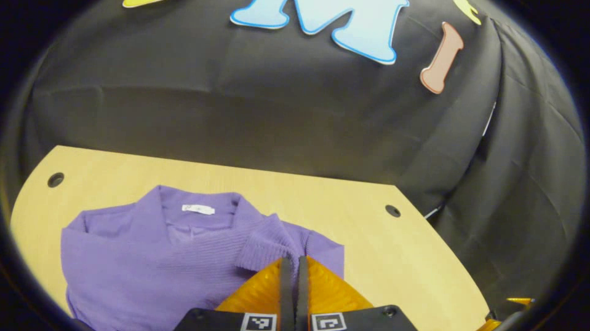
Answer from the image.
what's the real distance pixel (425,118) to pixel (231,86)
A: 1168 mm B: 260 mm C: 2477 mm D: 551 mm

D

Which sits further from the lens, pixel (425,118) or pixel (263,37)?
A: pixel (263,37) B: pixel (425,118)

B

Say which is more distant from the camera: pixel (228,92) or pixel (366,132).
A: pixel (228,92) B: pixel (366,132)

B

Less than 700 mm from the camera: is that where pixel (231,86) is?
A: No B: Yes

B

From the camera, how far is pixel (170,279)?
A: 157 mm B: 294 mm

A

